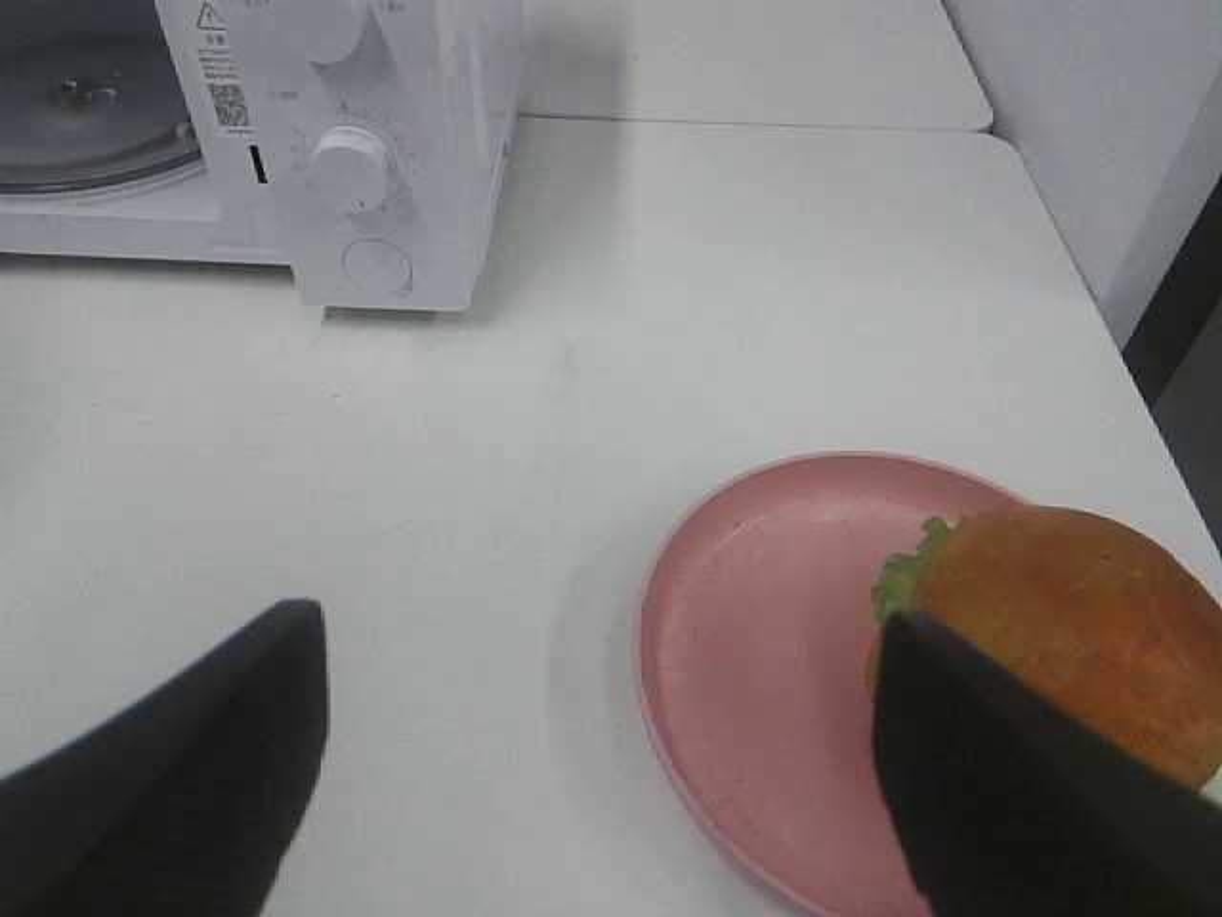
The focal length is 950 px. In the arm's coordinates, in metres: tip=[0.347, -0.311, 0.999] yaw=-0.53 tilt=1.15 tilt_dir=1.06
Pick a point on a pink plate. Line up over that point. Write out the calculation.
Pink plate: pixel (764, 652)
Going straight down, the gripper lands: below the image
Error right in the image: about 0.056 m
Error up in the image: about 0.140 m
Image right, in the arm's axes = (cos(yaw), sin(yaw)) = (cos(-0.53), sin(-0.53)) = (0.863, -0.506)
Image up, in the arm's axes = (-sin(yaw), cos(yaw)) = (0.506, 0.863)
Move = error right * image right + error up * image up = 0.056 * (0.863, -0.506) + 0.140 * (0.506, 0.863) = (0.119, 0.092) m
New position = tip + move = (0.347, -0.311) + (0.119, 0.092) = (0.466, -0.219) m
Length of the move = sqrt(0.119^2 + 0.092^2) = 0.150 m
Lined up already (within 0.02 m)? 0.150 >= 0.02, so no
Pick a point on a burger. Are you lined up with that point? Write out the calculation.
Burger: pixel (1060, 633)
Going straight down, the gripper lands: below the image
Error right in the image: about 0.119 m
Error up in the image: about 0.079 m
Image right, in the arm's axes = (cos(yaw), sin(yaw)) = (cos(-0.53), sin(-0.53)) = (0.863, -0.506)
Image up, in the arm's axes = (-sin(yaw), cos(yaw)) = (0.506, 0.863)
Move = error right * image right + error up * image up = 0.119 * (0.863, -0.506) + 0.079 * (0.506, 0.863) = (0.143, 0.008) m
New position = tip + move = (0.347, -0.311) + (0.143, 0.008) = (0.490, -0.303) m
Length of the move = sqrt(0.143^2 + 0.008^2) = 0.143 m
Lined up (within 0.02 m)? 0.143 >= 0.02, so no
